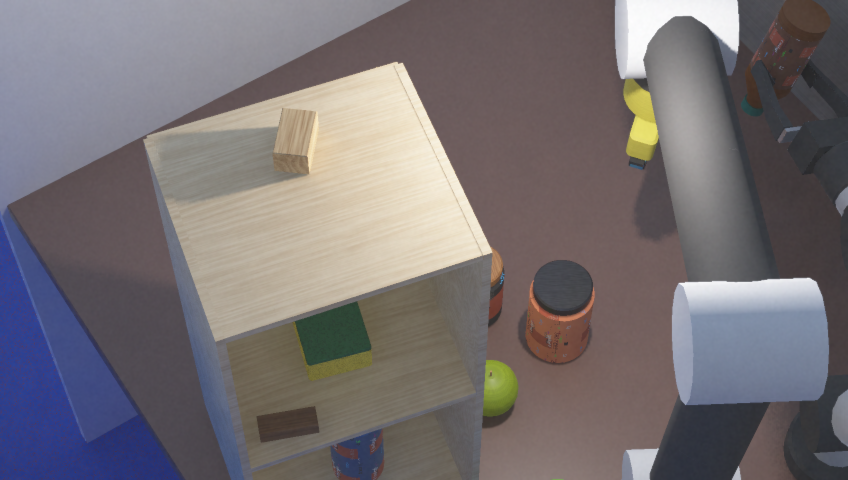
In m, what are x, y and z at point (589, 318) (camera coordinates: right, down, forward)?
(0.194, 0.092, 2.007)

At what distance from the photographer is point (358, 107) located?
161.1 cm

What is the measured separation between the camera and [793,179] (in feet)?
7.249

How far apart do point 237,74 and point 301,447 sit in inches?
28.24

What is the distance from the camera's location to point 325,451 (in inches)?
78.37

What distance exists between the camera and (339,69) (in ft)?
7.574

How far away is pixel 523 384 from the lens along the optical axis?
6.718ft

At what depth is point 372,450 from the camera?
1.896 metres

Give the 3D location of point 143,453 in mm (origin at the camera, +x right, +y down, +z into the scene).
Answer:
(-448, 341, 2741)

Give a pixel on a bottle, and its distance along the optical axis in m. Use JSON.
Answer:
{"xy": [786, 49], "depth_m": 2.072}

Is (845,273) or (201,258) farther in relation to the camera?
(845,273)

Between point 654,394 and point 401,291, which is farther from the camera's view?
point 654,394

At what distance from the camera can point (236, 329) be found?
4.856 feet

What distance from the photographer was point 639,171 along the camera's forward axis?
221.7 centimetres

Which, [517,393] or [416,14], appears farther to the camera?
[416,14]

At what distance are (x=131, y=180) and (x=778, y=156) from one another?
0.839m

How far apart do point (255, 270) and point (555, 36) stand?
940mm

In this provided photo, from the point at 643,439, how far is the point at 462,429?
255mm

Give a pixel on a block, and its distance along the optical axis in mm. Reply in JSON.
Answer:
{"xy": [295, 141], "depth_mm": 1554}
